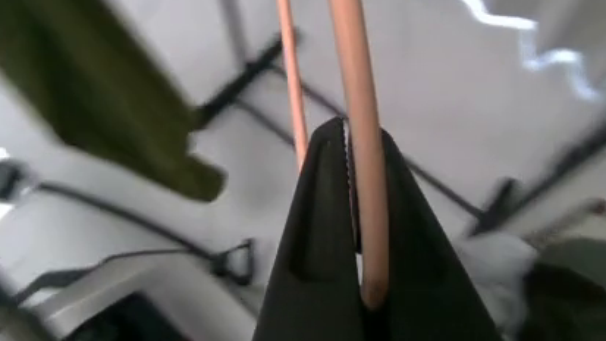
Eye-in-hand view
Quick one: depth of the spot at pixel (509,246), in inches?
26.2 in.

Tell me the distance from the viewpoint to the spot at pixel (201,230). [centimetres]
115.7 cm.

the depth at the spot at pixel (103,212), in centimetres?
117.1 cm.

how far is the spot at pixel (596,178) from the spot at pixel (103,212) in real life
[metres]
1.237 m.

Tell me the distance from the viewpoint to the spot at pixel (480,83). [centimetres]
129.6 cm.

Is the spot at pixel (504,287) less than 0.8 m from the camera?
Yes.

